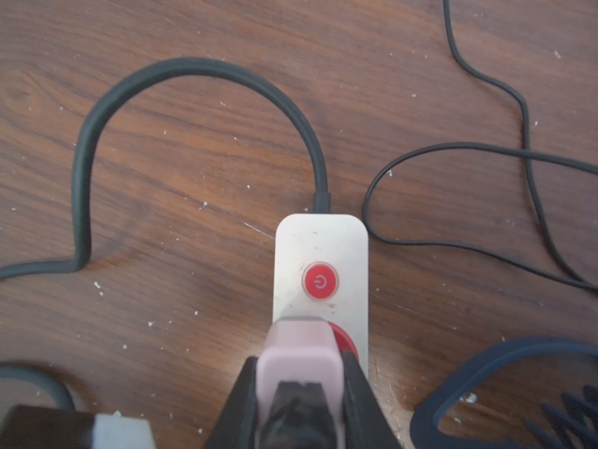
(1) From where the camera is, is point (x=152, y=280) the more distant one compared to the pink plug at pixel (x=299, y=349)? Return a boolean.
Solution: true
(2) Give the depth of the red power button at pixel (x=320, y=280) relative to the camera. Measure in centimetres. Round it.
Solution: 10
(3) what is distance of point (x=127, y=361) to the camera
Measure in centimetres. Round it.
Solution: 14
